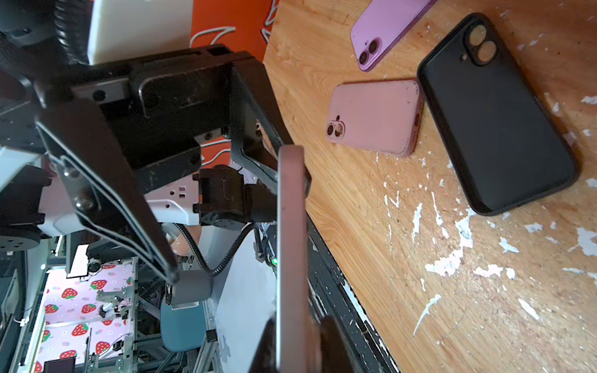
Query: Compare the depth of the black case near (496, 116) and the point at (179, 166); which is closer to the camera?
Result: the point at (179, 166)
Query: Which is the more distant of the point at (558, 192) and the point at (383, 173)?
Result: the point at (383, 173)
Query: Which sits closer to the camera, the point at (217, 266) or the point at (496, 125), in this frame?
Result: the point at (496, 125)
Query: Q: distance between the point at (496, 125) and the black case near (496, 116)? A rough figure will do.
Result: 6 millimeters
